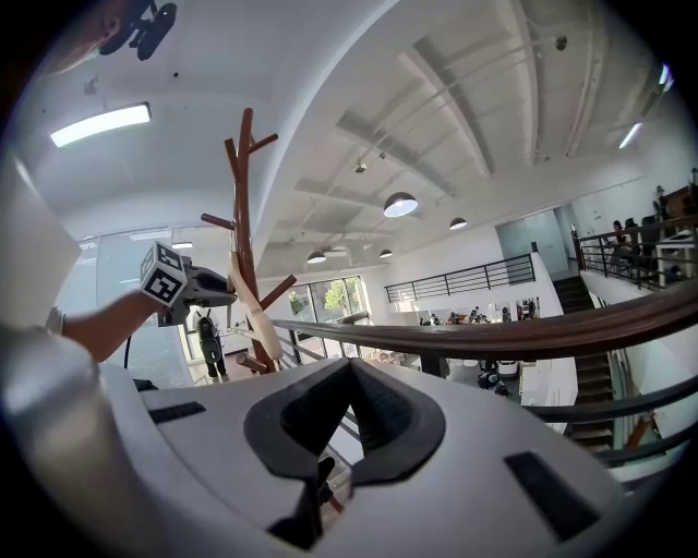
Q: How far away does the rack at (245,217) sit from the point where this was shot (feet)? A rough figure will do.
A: 1 ft
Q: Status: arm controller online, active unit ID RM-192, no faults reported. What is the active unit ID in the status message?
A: The active unit ID is RM-192.
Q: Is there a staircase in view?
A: Yes, there is a staircase on the right side of the photo.
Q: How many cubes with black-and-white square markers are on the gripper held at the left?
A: One cube.
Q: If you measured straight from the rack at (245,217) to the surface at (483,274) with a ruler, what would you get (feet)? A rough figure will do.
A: 21 ft
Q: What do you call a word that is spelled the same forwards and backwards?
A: It is called a palindrome.
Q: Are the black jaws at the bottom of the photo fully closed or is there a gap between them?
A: There is a gap between the black jaws.
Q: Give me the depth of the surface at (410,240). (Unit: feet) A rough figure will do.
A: 20 ft
